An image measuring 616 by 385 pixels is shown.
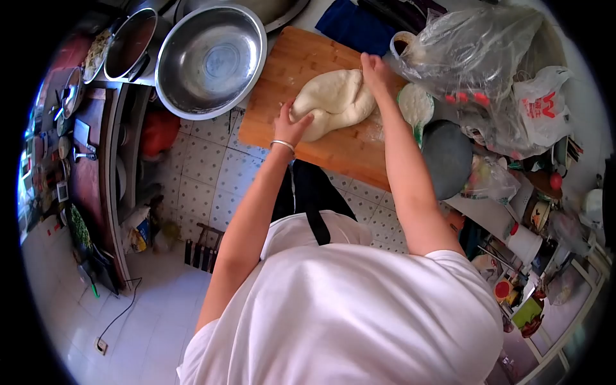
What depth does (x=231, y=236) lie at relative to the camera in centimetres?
30.3

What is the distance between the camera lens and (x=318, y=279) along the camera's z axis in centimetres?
22.1

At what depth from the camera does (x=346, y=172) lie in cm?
54.9

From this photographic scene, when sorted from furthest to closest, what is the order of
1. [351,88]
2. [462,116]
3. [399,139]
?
[462,116] > [351,88] > [399,139]

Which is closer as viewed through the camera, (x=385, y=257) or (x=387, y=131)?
(x=385, y=257)

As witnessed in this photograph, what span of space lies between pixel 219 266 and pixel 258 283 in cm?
9.2

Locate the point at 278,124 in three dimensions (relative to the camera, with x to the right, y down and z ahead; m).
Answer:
(-0.084, -0.164, 0.384)

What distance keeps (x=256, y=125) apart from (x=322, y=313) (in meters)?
0.45

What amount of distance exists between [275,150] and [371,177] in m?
0.32

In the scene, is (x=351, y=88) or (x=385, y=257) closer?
(x=385, y=257)

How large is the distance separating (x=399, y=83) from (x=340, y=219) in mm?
431

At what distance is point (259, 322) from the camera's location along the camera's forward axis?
0.18m

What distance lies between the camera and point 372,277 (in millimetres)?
213

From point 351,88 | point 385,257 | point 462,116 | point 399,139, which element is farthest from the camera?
point 462,116

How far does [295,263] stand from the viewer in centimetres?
25.5

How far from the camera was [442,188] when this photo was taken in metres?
0.56

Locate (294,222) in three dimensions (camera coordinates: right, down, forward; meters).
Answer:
(-0.055, 0.045, 0.443)

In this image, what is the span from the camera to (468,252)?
4.515 feet

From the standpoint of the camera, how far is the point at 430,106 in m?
0.45

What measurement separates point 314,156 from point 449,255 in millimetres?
414

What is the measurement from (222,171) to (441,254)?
1.32 meters

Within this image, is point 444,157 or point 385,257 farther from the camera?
point 444,157

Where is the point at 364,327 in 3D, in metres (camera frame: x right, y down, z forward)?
(0.045, 0.125, 0.166)
